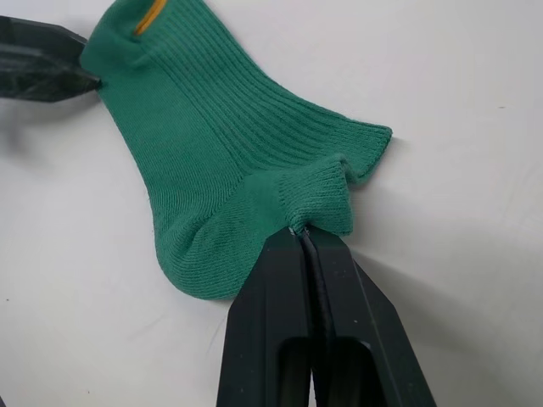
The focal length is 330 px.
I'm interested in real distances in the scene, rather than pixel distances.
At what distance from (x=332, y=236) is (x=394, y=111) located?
0.210ft

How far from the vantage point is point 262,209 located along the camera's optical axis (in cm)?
11.1

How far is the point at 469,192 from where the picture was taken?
0.10 metres

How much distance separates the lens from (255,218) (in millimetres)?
114

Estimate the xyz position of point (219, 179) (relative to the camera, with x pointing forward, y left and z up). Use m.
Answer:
(0.130, 0.021, 0.009)

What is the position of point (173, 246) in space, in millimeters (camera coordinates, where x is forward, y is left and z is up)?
(120, 36, -16)

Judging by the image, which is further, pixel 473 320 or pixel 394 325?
pixel 473 320

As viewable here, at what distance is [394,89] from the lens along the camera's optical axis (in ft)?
0.41

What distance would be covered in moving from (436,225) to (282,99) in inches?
2.82

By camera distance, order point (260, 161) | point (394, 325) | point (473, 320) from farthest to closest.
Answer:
point (260, 161)
point (473, 320)
point (394, 325)

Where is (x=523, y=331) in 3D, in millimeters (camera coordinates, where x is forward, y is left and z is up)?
(89, -68, -35)

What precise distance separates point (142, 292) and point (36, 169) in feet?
0.38

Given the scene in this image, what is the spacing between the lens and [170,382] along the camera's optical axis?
122 mm

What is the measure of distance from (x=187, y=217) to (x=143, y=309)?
0.147 feet

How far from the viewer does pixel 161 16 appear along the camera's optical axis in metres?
0.17

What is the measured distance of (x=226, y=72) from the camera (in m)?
0.15

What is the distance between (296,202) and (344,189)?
0.01 m

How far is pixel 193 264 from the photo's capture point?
0.12 metres

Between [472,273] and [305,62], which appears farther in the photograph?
[305,62]

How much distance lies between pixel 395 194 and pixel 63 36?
189mm

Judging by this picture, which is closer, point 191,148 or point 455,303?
point 455,303

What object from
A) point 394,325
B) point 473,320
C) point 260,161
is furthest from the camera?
point 260,161

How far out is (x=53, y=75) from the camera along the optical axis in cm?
17.1
